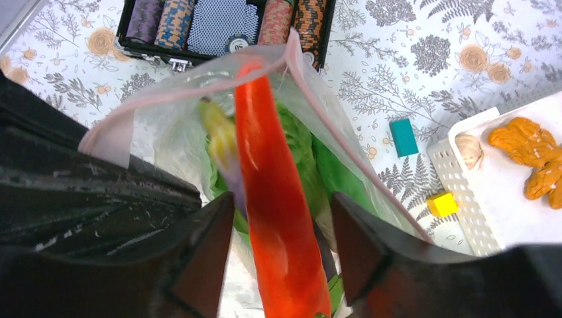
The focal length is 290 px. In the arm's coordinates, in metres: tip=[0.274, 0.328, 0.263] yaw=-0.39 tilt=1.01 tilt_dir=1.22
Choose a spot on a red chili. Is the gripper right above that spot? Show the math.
Red chili: pixel (291, 276)
Going straight down, the gripper lands at: (282, 197)
Error right in the picture ≈ 0.005 m
Error up in the picture ≈ -0.040 m
Picture right, in the arm's axes = (cos(yaw), sin(yaw)) = (cos(-0.39), sin(-0.39)) = (0.925, -0.380)
Picture up, in the arm's axes = (-sin(yaw), cos(yaw)) = (0.380, 0.925)
Move = error right * picture right + error up * picture up = 0.005 * (0.925, -0.380) + (-0.040) * (0.380, 0.925) = (-0.011, -0.039) m
Goal = tip + move = (0.274, 0.328) + (-0.011, -0.039) = (0.263, 0.289) m
Length of the move = sqrt((-0.011)^2 + (-0.039)^2) = 0.041 m
Lined up (within 0.02 m)? 0.041 >= 0.02, so no
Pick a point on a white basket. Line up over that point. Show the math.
White basket: pixel (504, 220)
Going straight down, the gripper lands at: (282, 197)
Error right in the picture ≈ 0.281 m
Error up in the picture ≈ -0.029 m
Picture right, in the arm's axes = (cos(yaw), sin(yaw)) = (cos(-0.39), sin(-0.39)) = (0.925, -0.380)
Picture up, in the arm's axes = (-sin(yaw), cos(yaw)) = (0.380, 0.925)
Move = error right * picture right + error up * picture up = 0.281 * (0.925, -0.380) + (-0.029) * (0.380, 0.925) = (0.249, -0.134) m
Goal = tip + move = (0.274, 0.328) + (0.249, -0.134) = (0.523, 0.194) m
Length of the move = sqrt(0.249^2 + (-0.134)^2) = 0.283 m
Lined up before the move (within 0.02 m)? 0.283 >= 0.02, so no
